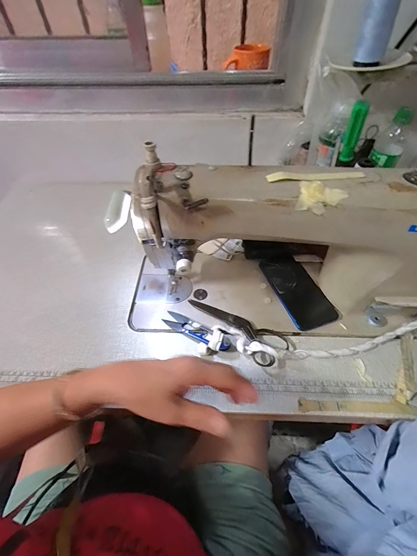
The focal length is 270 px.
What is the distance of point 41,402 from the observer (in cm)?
26.0

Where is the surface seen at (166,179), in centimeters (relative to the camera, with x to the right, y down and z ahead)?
(-4.9, -11.5, 31.0)

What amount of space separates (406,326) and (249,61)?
0.653m

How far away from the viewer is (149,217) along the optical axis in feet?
0.971

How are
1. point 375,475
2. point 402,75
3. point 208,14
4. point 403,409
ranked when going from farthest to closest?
point 208,14
point 402,75
point 403,409
point 375,475

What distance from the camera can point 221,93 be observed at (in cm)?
59.7

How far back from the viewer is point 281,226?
0.312 metres

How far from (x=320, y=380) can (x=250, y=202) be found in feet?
0.870

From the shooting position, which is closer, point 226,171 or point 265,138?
point 226,171

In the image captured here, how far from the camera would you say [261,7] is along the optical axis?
105.3 cm

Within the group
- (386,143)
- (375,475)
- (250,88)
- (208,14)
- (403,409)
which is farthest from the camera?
(208,14)

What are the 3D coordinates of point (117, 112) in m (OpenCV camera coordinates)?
(-0.209, -0.378, 0.610)

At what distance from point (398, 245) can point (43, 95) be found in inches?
29.86

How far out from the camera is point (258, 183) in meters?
0.304

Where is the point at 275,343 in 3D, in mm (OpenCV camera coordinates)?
(103, 101, 409)

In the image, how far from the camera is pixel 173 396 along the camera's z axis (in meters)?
0.242

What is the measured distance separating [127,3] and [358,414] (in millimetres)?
800

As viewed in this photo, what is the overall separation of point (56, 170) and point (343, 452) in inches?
36.27

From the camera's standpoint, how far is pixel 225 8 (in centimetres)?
110.3

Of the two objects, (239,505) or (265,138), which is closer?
(239,505)

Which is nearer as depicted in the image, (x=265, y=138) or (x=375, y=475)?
(x=375, y=475)

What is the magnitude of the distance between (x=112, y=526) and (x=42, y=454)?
0.269 metres

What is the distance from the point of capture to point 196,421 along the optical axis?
24.0 centimetres
